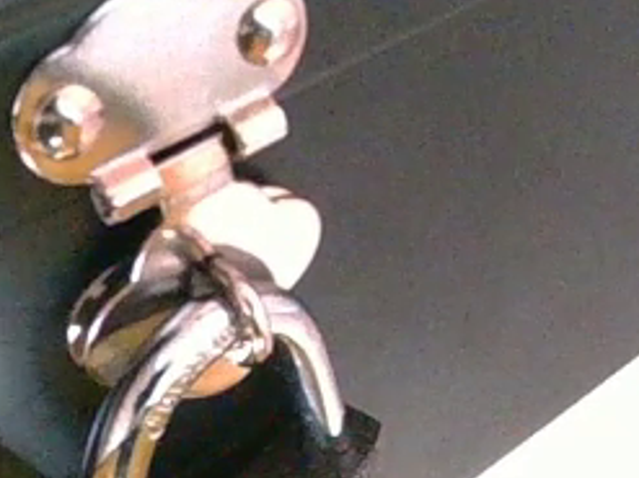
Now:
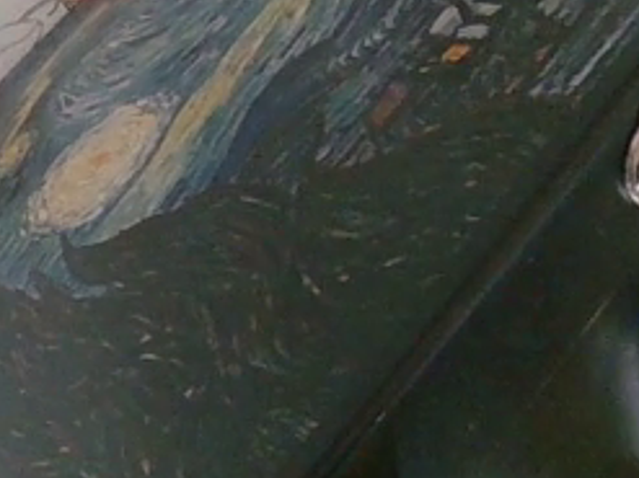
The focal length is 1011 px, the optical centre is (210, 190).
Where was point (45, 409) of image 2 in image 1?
out of view
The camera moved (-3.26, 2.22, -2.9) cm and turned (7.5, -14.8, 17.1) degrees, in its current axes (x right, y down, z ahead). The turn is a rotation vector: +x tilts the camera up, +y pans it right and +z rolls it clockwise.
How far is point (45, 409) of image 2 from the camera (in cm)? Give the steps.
In image 1: out of view, so can't triangulate
Depth by eye ~ 12.5 cm
